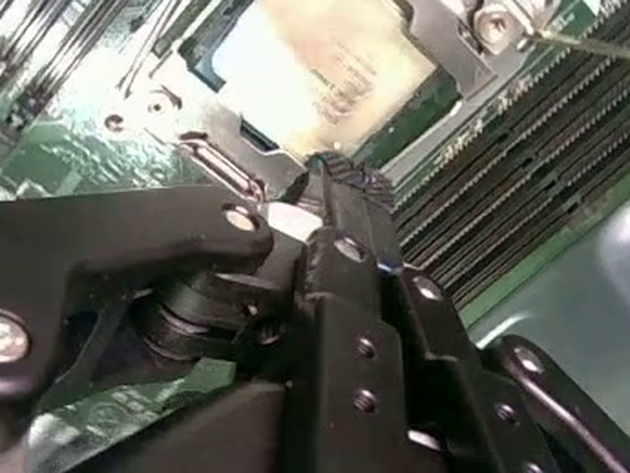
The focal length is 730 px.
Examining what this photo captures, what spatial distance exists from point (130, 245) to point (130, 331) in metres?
0.020

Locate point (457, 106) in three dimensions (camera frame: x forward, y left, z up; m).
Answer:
(0.186, -0.036, 0.033)

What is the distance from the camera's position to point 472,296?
0.711 feet

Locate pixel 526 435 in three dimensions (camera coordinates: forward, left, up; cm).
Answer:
(9.2, -2.7, -2.5)

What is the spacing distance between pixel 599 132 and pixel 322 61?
77 millimetres

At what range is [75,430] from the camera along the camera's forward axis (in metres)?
0.257

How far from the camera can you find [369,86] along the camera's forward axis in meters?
0.176

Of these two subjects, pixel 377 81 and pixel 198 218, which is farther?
pixel 377 81

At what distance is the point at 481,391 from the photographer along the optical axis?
97mm

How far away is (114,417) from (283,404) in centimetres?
16.8

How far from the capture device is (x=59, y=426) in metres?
0.255

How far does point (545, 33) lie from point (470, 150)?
1.34 inches

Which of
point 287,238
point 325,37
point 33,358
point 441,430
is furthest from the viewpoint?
point 325,37

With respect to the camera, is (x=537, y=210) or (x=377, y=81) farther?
(x=537, y=210)

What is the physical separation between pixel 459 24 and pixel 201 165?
2.83 inches

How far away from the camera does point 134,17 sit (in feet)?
0.559

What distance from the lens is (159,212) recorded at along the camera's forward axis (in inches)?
4.02

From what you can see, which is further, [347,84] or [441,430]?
[347,84]

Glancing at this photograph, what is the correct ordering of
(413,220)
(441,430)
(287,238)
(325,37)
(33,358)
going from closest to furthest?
1. (33,358)
2. (441,430)
3. (287,238)
4. (325,37)
5. (413,220)

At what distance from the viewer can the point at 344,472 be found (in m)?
0.070

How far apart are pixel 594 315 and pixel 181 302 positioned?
0.128 meters

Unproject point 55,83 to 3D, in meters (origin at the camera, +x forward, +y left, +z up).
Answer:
(0.177, 0.064, 0.038)

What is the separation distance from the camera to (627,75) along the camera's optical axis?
186 mm
